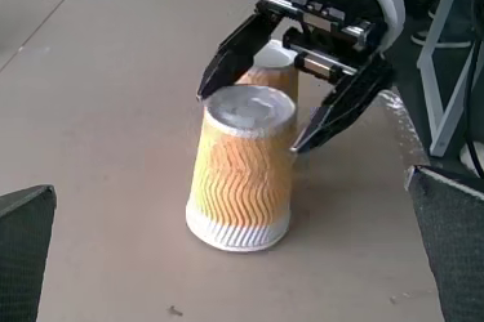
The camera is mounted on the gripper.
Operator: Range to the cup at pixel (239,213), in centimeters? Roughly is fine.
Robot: Maybe 30 cm.
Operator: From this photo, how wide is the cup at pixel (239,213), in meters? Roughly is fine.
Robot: roughly 0.06 m
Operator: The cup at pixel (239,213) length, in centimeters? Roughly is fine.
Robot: 10 cm or so.
